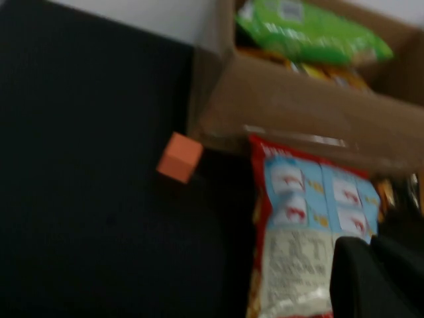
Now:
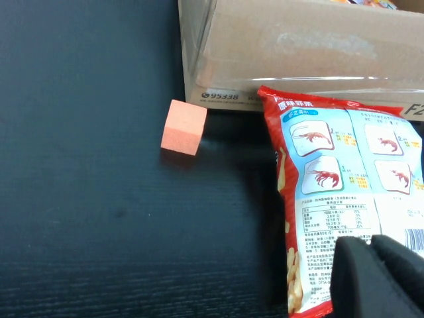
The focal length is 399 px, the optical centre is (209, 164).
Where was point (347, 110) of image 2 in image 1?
[320, 165]
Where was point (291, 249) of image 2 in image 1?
[256, 270]
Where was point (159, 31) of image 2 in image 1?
[173, 78]
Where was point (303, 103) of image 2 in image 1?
[285, 153]
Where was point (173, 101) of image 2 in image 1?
[175, 133]
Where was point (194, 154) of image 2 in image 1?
[184, 180]
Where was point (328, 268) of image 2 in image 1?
[285, 290]
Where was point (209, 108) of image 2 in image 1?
[204, 147]
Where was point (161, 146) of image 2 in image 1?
[157, 169]
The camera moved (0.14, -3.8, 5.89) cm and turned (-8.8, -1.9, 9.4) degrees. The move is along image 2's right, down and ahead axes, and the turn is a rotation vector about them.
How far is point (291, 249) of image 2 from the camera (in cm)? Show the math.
Same point in image 1: (256, 270)
Lens distortion: small
Without the rotation = (256, 270) rotated by (8.8, 1.9, -9.4) degrees = (279, 197)
Parallax in y = 197 - 249 = -52 px
Pixels from centre = 197 - 164 = 33 px
Depth = (focal length * move down - pixels from centre * move ahead) / parallax = (399 * (-3.8) - 33 * 5.89) / (-52) = (-1516.2 - 194.37) / (-52) = -1710.57 / (-52) = 32.9 cm
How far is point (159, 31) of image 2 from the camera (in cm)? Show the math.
Same point in image 1: (173, 78)
Lens distortion: small
Without the rotation = (173, 78) rotated by (8.8, 1.9, -9.4) degrees = (166, 18)
Parallax in y = 18 - 31 = -13 px
Pixels from centre = 18 - 164 = -146 px
Depth = (focal length * move down - pixels from centre * move ahead) / parallax = (399 * (-3.8) - (-146) * 5.89) / (-13) = (-1516.2 - (-859.94)) / (-13) = -656.26 / (-13) = 50.5 cm
